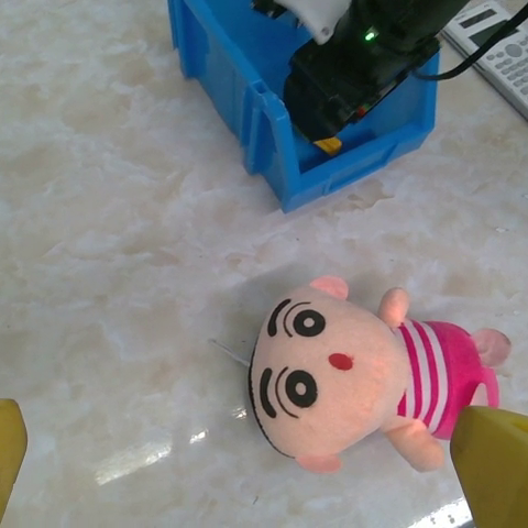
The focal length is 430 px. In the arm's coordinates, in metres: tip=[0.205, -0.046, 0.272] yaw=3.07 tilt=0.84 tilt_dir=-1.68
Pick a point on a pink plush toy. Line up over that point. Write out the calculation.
Pink plush toy: at (352, 373)
Going straight down, the gripper lands at: (222, 437)
Gap right in the image ≈ 0.079 m
Gap up in the image ≈ 0.038 m
Image right, in the arm's axes = (cos(yaw), sin(yaw)) = (cos(3.07), sin(3.07)) = (-0.997, 0.072)
Image up, in the arm's axes = (-sin(yaw), cos(yaw)) = (-0.072, -0.997)
Move = gap right * image right + gap up * image up = 0.079 * (-0.997, 0.072) + 0.038 * (-0.072, -0.997) = (-0.081, -0.032) m
New position = tip + move = (0.205, -0.046) + (-0.081, -0.032) = (0.124, -0.078) m
Distance to move = sqrt((-0.081)^2 + (-0.032)^2) = 0.087 m
Lined up before moving (within 0.02 m)? 0.087 >= 0.02, so no
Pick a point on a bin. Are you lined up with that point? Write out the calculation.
Bin: at (219, 66)
Going straight down, the gripper lands at: (222, 437)
Gap right in the image ≈ -0.011 m
Gap up in the image ≈ 0.302 m
Image right, in the arm's axes = (cos(yaw), sin(yaw)) = (cos(3.07), sin(3.07)) = (-0.997, 0.072)
Image up, in the arm's axes = (-sin(yaw), cos(yaw)) = (-0.072, -0.997)
Move = gap right * image right + gap up * image up = -0.011 * (-0.997, 0.072) + 0.302 * (-0.072, -0.997) = (-0.011, -0.302) m
New position = tip + move = (0.205, -0.046) + (-0.011, -0.302) = (0.194, -0.348) m
Distance to move = sqrt((-0.011)^2 + (-0.302)^2) = 0.302 m
Lined up (within 0.02 m)? 0.302 >= 0.02, so no
